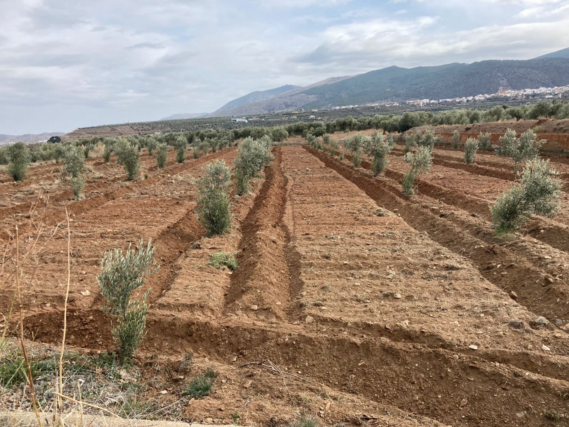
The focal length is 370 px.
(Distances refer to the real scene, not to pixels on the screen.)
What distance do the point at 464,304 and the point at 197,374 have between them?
4.41m

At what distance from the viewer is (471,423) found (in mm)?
3955

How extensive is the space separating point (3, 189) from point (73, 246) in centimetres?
1279

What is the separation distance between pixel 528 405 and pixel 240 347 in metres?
3.48

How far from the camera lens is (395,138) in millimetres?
46656

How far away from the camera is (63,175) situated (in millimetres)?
18688

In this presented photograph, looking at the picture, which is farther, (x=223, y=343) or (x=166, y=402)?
(x=223, y=343)

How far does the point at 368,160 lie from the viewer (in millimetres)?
26109

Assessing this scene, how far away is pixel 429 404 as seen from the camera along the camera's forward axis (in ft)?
13.9

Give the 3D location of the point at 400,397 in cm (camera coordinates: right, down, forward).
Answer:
(136, 215, 433)

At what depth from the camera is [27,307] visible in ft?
19.8

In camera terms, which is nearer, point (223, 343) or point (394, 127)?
point (223, 343)

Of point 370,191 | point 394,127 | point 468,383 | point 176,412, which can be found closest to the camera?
point 176,412

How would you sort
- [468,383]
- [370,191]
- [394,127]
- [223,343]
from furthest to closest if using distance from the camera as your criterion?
[394,127]
[370,191]
[223,343]
[468,383]

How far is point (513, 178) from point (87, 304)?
18.1 meters

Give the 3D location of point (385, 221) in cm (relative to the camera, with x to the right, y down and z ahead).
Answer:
(310, 24, 1144)

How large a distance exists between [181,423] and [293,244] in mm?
6593

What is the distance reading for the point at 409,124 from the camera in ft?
183

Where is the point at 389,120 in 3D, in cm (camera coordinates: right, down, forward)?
(1690, -1500, 5972)

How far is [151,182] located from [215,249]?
1319cm

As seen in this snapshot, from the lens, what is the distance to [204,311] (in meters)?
6.04

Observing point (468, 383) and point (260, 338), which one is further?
point (260, 338)

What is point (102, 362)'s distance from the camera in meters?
4.51
